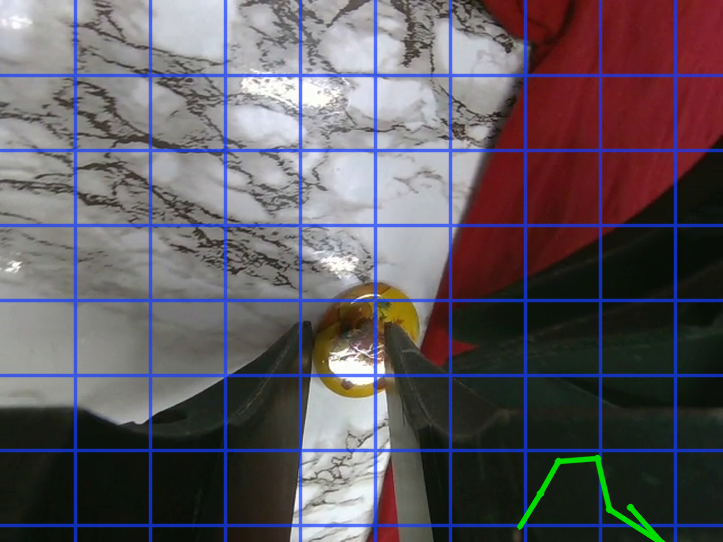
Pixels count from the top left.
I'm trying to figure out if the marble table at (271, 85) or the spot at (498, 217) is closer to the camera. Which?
The marble table at (271, 85)
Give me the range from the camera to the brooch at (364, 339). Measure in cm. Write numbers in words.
Sixteen centimetres
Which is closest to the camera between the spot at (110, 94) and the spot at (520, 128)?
The spot at (110, 94)
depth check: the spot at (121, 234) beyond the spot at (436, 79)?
Nope
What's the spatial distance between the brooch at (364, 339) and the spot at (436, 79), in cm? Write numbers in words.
Nine centimetres
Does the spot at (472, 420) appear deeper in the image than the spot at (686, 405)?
Nope
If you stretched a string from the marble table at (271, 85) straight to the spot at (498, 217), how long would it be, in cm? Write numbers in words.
Ten centimetres
